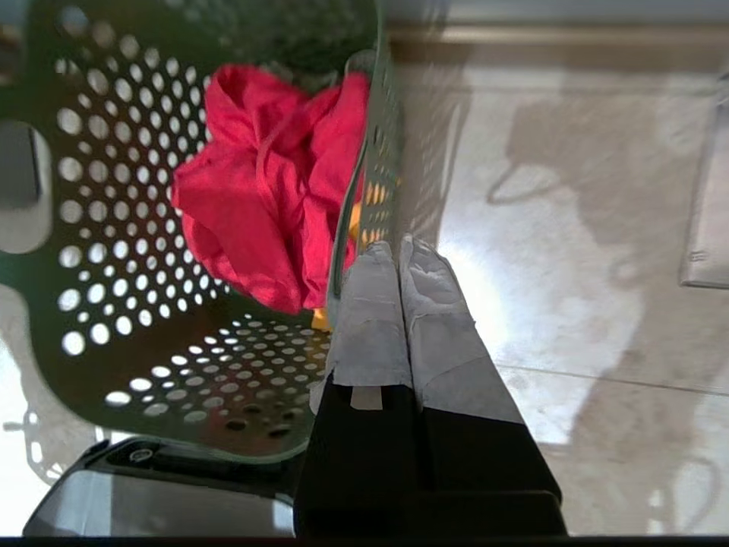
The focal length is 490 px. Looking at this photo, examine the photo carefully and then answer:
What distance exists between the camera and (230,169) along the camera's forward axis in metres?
0.475

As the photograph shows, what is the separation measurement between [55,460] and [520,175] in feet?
2.911

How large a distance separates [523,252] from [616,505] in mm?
355

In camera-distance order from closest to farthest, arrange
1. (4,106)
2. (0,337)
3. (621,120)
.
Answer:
1. (4,106)
2. (621,120)
3. (0,337)

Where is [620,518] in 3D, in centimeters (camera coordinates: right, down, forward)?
(33.5, 32.0, 64.0)

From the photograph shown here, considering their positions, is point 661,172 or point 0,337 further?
point 0,337

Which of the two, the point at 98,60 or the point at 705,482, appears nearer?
the point at 98,60

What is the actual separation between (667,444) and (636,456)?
41 millimetres

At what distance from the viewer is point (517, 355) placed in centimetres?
66.2

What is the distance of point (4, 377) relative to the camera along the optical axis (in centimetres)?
86.4

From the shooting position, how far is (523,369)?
0.670 m

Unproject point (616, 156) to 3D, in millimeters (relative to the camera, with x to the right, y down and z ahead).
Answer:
(301, -140, 587)

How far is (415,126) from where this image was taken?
612 mm

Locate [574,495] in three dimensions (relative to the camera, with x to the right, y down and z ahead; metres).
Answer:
(0.279, 0.295, 0.651)

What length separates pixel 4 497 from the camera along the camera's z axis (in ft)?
2.834

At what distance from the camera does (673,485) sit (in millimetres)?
629

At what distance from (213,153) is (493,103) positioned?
332 millimetres

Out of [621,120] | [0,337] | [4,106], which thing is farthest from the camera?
[0,337]

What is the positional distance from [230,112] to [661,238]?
0.520m

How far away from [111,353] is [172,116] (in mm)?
259

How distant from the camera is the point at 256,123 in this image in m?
0.459

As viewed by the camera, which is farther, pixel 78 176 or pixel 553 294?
pixel 553 294

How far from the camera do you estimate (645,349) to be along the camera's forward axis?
0.640m
